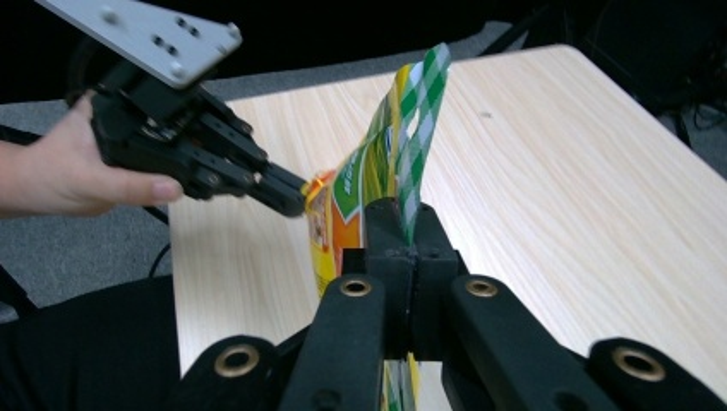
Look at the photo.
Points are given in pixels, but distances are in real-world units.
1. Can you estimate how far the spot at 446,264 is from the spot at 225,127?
~21.4 centimetres
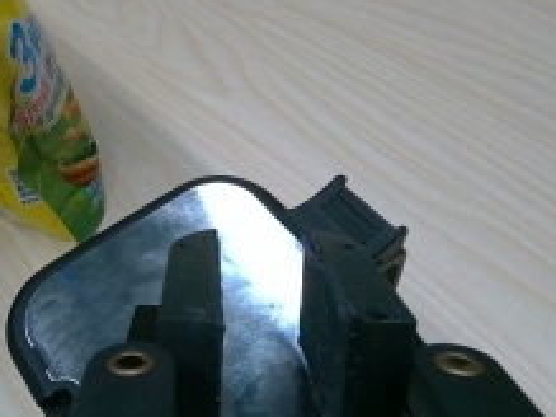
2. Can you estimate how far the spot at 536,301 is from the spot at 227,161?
~14.5 centimetres
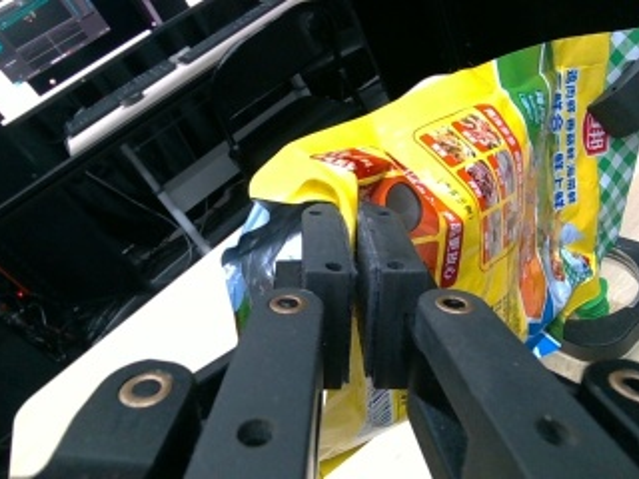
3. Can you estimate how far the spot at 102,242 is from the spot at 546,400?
~175.3 centimetres
